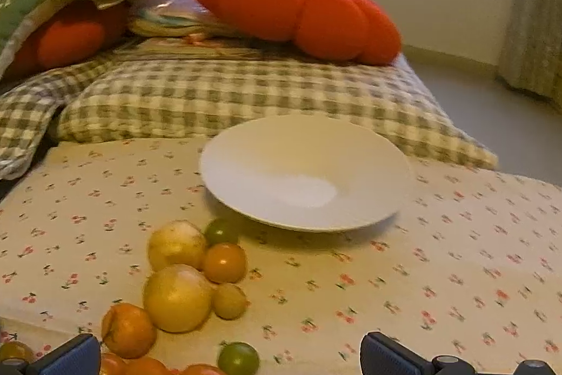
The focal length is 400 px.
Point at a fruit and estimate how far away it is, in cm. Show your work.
Location: (178, 294)
Opposite edges: (149, 315), (208, 281)
Size in pixels = √((208 - 149)² + (315 - 281)²) = 68 px
Actual size ≈ 4.9 cm
Distance = focal length × actual size / size in pixels = 400 × 4.9 / 68 = 28.8 cm
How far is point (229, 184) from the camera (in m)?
0.39
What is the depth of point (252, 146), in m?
0.44
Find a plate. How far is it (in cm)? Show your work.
Location: (292, 171)
Opposite edges: (200, 165), (413, 181)
Size in pixels = √((413 - 200)² + (181 - 165)²) = 214 px
Actual size ≈ 20.9 cm
Distance = focal length × actual size / size in pixels = 400 × 20.9 / 214 = 39.1 cm
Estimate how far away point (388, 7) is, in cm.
190.4
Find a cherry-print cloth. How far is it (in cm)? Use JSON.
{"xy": [493, 269], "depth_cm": 32.8}
